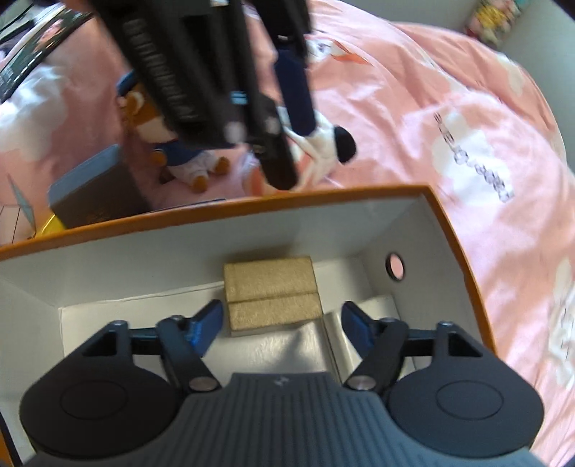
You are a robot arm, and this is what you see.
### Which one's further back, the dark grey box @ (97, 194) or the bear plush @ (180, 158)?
The bear plush.

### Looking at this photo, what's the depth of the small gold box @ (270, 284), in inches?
6.2 in.

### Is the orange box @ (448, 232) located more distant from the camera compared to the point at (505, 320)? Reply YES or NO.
NO.

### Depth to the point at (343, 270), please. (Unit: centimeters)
24.5 cm.

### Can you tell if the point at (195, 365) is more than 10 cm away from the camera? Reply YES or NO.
NO.

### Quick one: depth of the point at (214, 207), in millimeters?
122 mm.

